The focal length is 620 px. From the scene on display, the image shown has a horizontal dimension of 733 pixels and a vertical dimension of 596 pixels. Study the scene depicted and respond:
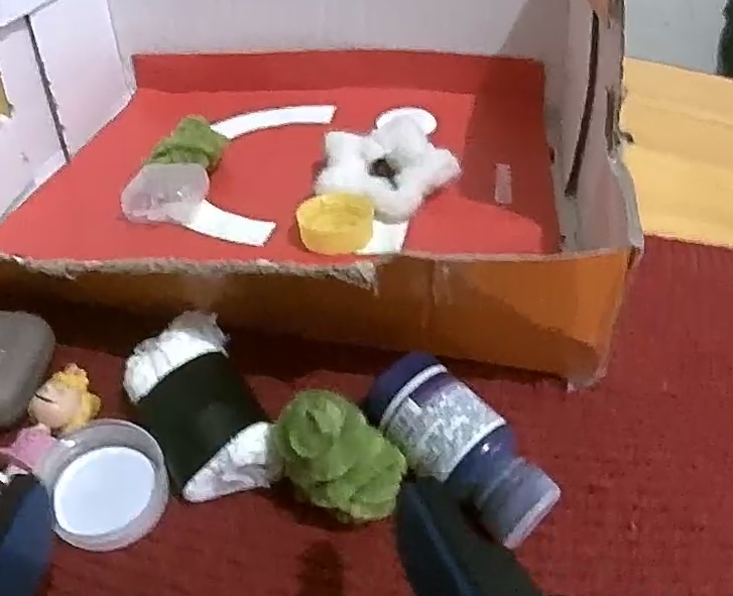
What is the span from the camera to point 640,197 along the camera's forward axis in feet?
0.956

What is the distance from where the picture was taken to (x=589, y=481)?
17.3cm

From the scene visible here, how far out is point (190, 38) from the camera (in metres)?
0.353

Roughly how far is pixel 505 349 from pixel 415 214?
0.089m

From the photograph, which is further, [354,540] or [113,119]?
[113,119]

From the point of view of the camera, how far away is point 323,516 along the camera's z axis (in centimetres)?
16.6

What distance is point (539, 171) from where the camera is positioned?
0.291m

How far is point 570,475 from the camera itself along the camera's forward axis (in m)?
0.175

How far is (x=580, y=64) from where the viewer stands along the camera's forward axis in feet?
0.889

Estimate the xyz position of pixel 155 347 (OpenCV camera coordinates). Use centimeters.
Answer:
(-6.5, 1.5, 18.6)

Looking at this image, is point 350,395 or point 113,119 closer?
point 350,395

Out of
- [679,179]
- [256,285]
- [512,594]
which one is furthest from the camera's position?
[679,179]

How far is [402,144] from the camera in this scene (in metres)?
0.280

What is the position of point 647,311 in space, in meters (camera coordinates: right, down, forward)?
(0.111, 0.004, 0.227)

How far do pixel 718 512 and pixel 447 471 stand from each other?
0.305ft

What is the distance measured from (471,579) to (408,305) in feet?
0.331

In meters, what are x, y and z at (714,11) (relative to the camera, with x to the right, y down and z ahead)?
(0.808, -0.618, 1.119)

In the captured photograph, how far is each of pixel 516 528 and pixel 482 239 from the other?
0.127 m

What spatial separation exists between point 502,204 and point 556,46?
0.117 m

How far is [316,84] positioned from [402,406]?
25.2 centimetres

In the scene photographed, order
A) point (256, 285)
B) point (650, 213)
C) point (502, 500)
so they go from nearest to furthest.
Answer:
point (502, 500), point (256, 285), point (650, 213)

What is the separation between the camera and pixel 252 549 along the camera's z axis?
6.19 inches

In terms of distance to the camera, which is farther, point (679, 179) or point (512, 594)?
point (679, 179)
